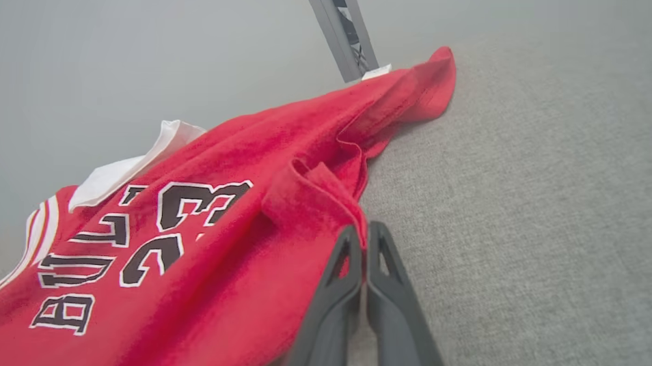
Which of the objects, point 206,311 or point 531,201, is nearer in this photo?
point 531,201

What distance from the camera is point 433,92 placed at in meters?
0.231

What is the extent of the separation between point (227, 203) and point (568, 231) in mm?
190

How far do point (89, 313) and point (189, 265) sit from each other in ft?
0.290

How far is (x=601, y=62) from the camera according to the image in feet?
0.640

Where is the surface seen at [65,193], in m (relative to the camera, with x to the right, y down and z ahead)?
(-0.239, 0.010, 0.329)

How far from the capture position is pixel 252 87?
642 millimetres

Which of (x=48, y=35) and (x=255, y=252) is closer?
(x=255, y=252)

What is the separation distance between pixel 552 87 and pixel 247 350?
0.713 ft

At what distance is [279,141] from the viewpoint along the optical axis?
0.249 metres

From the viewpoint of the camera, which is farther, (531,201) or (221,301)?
(221,301)

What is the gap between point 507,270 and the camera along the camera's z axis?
12.1 centimetres

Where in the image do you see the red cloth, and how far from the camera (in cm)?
(195, 313), 16.0 cm

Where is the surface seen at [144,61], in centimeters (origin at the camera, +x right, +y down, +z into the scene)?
(-31.1, -20.9, 62.1)

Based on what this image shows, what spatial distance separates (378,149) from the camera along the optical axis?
8.27 inches

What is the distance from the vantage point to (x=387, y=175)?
193 mm

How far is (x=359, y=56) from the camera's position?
2.011 ft

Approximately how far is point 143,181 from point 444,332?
0.257 metres
